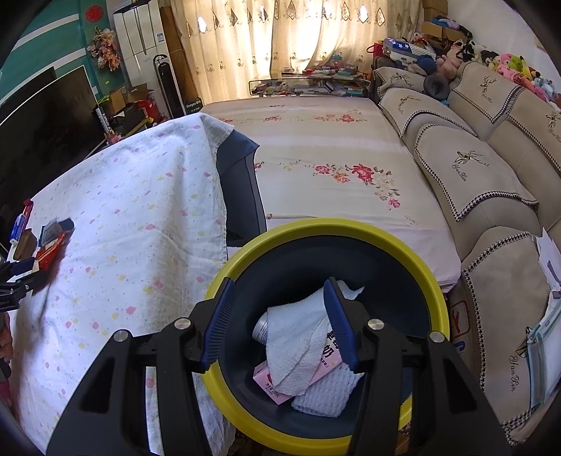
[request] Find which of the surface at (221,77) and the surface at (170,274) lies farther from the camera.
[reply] surface at (221,77)
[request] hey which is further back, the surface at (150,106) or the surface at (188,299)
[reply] surface at (150,106)
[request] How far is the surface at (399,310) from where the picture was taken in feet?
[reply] 0.7
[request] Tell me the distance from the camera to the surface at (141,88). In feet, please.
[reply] 5.0
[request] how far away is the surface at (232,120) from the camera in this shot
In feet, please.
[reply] 5.2
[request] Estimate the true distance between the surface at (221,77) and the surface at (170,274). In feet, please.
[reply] 8.9
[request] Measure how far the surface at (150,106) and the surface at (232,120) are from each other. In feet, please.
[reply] 3.4
